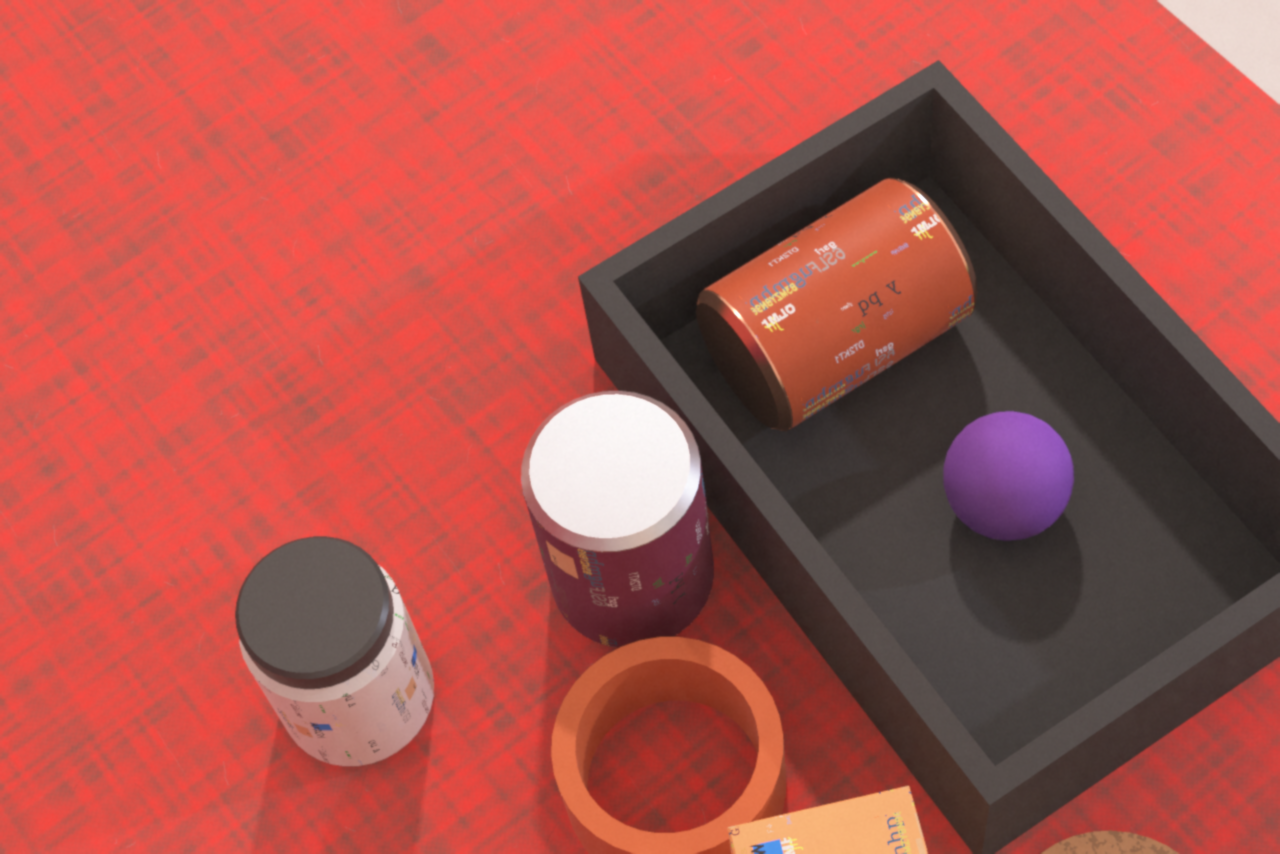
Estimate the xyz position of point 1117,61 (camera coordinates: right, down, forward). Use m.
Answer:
(0.239, -0.183, 1.137)

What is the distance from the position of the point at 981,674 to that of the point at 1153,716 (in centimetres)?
8.4

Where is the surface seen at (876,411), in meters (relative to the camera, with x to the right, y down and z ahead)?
(0.109, -0.007, 1.052)

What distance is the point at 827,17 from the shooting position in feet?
3.822

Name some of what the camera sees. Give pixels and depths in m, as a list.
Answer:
- can (837,303): 0.999 m

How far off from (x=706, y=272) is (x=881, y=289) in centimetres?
9.2

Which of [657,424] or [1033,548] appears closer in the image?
[657,424]

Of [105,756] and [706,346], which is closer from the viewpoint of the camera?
[105,756]

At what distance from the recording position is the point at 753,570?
1022 millimetres

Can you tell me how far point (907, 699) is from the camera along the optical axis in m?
0.908

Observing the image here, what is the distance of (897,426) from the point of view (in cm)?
104.7

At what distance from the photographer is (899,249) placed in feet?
3.303

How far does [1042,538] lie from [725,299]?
178 millimetres

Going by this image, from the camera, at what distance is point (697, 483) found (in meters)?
0.926

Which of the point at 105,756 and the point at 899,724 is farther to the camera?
the point at 105,756

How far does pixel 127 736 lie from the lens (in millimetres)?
1010

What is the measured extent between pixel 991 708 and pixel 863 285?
0.632 feet

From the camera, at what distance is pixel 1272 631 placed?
0.938 m
